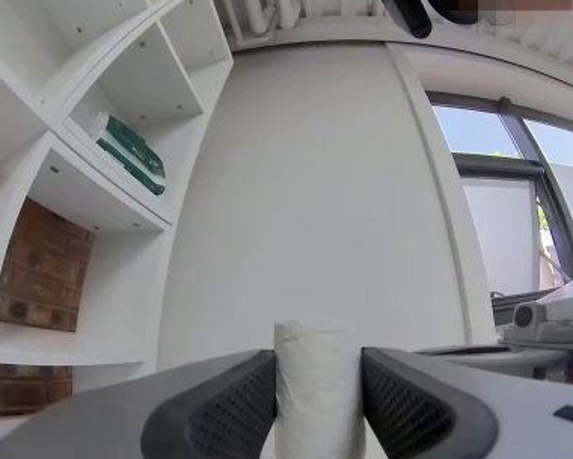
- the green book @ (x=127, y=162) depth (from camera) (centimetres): 35.8
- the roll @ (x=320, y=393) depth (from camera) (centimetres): 9.5
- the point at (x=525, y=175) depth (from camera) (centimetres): 101.2
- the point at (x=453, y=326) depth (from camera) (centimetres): 54.2
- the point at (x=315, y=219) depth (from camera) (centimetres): 78.3
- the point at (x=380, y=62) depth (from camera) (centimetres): 116.7
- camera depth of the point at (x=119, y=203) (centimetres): 34.7
